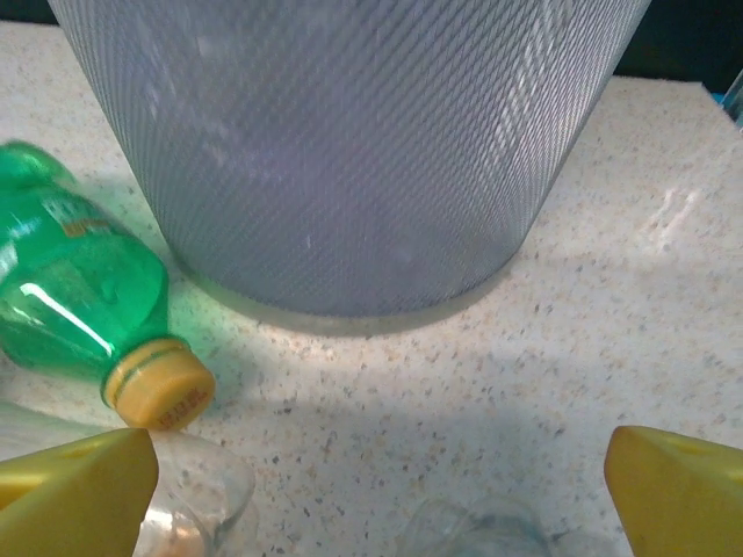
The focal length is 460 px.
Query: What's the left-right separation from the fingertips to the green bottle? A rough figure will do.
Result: Approximately 101 millimetres to the left.
